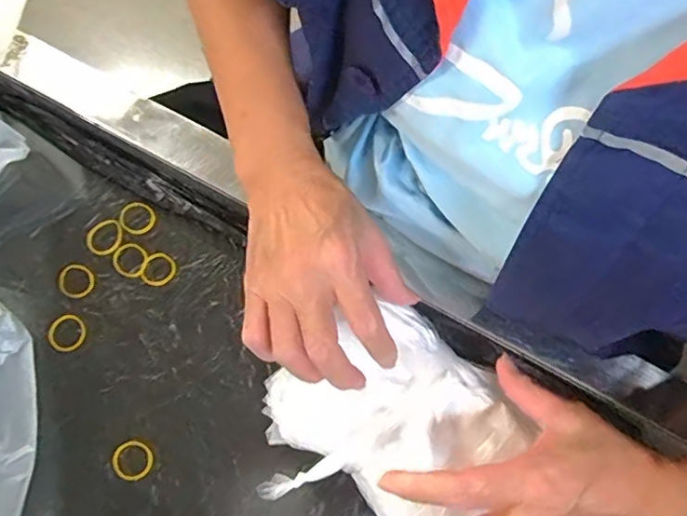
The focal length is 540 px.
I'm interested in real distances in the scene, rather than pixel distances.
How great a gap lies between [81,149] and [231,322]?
0.591ft

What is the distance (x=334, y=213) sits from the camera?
304 millimetres

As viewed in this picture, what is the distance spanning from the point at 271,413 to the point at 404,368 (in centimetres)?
9.6

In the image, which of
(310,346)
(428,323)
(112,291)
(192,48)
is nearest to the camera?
(310,346)

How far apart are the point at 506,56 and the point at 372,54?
0.063 m

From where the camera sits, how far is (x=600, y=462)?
10.69 inches

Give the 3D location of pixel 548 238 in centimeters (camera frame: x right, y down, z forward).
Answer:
(9.0, -0.8, 23.5)

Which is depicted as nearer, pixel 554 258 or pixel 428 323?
pixel 554 258

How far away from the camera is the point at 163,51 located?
1.258 meters

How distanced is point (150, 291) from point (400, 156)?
21.3 cm

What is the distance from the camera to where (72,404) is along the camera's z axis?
15.37 inches

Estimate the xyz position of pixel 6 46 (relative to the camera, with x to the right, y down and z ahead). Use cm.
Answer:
(-25.0, -15.8, 40.6)

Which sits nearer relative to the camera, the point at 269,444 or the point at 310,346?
the point at 310,346

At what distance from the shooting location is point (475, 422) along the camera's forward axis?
33.5 cm

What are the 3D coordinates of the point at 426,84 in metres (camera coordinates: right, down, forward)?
(0.036, -0.075, 0.233)

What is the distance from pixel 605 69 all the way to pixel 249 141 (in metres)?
0.203

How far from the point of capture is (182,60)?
126.4 cm

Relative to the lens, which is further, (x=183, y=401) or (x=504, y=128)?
(x=183, y=401)

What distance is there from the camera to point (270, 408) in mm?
363

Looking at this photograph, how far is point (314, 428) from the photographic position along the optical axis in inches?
13.63

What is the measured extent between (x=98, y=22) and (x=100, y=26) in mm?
10

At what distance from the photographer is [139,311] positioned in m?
0.409

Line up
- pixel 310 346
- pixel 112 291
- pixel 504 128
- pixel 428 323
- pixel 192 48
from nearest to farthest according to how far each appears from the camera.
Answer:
1. pixel 504 128
2. pixel 310 346
3. pixel 428 323
4. pixel 112 291
5. pixel 192 48
